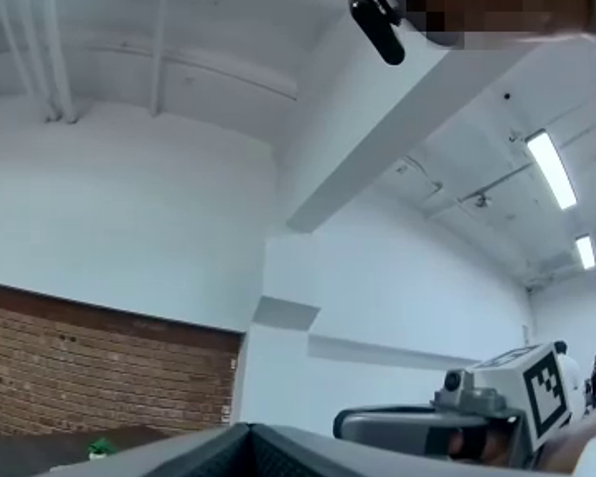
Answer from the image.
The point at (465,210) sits 287 cm from the camera.
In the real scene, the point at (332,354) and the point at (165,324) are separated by 125 cm, point to point.
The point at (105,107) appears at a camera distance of 170 cm.
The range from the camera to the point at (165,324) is 136 cm.
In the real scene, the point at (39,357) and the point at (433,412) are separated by 184 cm, point to point.
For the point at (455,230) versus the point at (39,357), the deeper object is the point at (455,230).
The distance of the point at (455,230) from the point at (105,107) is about 403 cm.
